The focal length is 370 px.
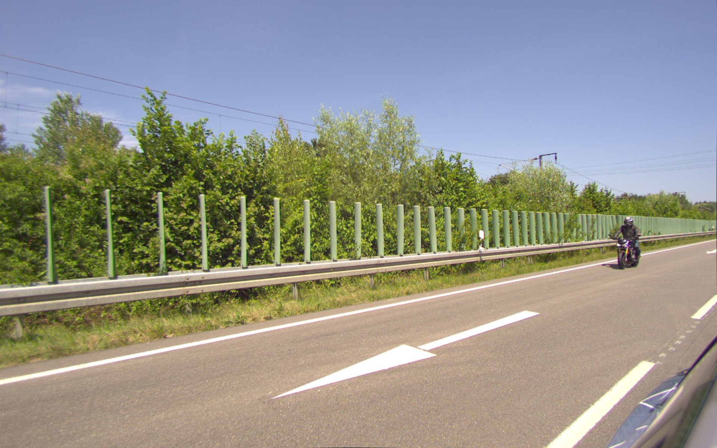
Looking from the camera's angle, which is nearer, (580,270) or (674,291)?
(674,291)

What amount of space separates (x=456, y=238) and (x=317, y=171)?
14.8ft

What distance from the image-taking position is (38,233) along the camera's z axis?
6418 millimetres

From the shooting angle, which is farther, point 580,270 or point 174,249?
point 580,270

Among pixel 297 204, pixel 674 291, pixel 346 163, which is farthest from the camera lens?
pixel 346 163

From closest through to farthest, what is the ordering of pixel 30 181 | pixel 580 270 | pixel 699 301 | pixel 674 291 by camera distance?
pixel 30 181 < pixel 699 301 < pixel 674 291 < pixel 580 270

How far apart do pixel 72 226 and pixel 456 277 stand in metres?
8.44

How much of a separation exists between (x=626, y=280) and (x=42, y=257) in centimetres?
1301

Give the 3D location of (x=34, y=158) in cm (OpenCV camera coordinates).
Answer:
(-592, -109, 687)

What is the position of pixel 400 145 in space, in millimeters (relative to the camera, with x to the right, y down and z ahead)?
(1639, -2539, 13126)

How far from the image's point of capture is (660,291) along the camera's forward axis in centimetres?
818

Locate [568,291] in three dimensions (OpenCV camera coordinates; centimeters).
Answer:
(477, 152, 822)

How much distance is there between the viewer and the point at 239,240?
8.50 m

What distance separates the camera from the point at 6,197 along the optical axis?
604cm

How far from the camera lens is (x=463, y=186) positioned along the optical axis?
47.3ft

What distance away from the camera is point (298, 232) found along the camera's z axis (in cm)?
1068

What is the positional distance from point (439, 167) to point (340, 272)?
8773 mm

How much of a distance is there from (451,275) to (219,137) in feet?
23.5

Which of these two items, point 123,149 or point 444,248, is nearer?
point 123,149

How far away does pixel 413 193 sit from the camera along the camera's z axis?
1356 cm

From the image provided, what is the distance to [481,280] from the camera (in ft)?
32.6

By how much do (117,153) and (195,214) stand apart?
78.2 inches

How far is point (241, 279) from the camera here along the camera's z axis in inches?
244
